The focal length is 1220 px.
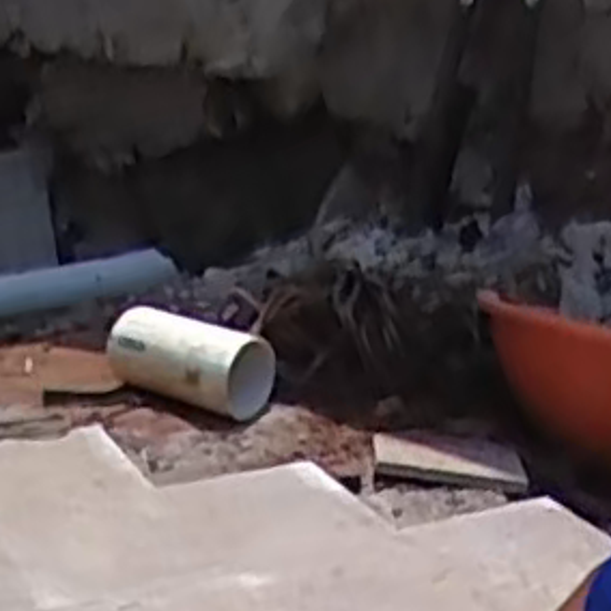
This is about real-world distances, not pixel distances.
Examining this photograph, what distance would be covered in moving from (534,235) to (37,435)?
0.787 metres

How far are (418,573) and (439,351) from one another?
0.512m

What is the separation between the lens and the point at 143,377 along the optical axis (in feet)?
4.405

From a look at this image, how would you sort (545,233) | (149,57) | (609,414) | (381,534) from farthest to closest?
(149,57) → (545,233) → (609,414) → (381,534)

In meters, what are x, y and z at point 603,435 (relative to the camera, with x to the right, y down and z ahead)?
(0.300, 0.133, 1.260)

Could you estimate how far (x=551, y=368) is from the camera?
122.9 centimetres

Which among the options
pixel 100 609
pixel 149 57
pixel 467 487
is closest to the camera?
pixel 100 609

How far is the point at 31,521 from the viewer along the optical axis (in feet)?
3.189

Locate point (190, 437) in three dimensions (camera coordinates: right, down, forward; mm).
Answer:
(-120, 138, 1256)

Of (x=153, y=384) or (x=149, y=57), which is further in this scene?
(x=149, y=57)

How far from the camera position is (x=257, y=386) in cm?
132.0

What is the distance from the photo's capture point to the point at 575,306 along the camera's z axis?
1590 mm

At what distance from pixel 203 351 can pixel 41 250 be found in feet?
4.898

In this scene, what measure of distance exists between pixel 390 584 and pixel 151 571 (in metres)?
0.181

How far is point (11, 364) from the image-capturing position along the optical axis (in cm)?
147.2

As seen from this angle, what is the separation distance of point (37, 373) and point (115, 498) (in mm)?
445

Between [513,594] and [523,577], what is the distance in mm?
22

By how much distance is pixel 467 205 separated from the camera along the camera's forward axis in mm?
1891

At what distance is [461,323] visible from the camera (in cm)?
142.4

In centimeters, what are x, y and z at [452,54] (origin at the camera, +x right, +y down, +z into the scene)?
(22.0, -37.7, 188.1)

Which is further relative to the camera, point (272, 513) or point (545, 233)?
point (545, 233)

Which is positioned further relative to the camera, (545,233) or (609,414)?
(545,233)

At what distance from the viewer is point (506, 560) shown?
3.194 feet
